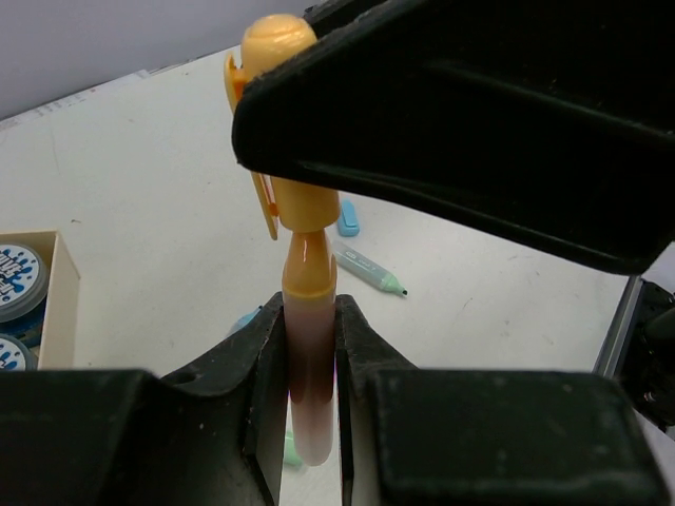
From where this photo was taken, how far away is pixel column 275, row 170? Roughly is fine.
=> 8 centimetres.
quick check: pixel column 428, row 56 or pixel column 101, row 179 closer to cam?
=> Pixel column 428, row 56.
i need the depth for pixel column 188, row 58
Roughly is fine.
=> 68 centimetres.
